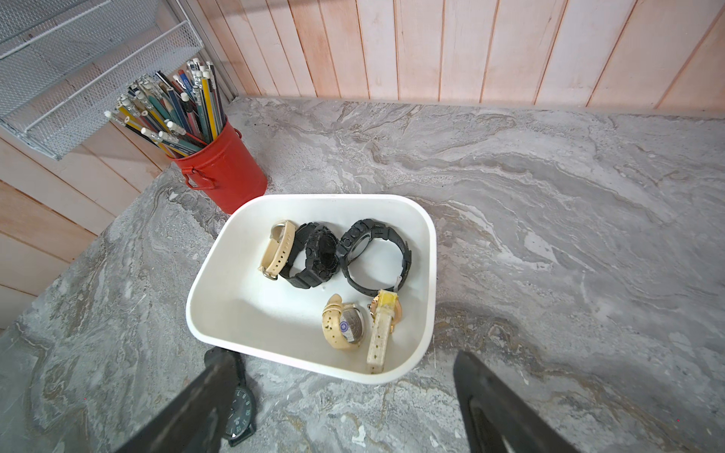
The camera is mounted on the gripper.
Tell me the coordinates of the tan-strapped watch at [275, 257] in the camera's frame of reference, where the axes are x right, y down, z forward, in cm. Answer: (-8.3, 3.7, 29.4)
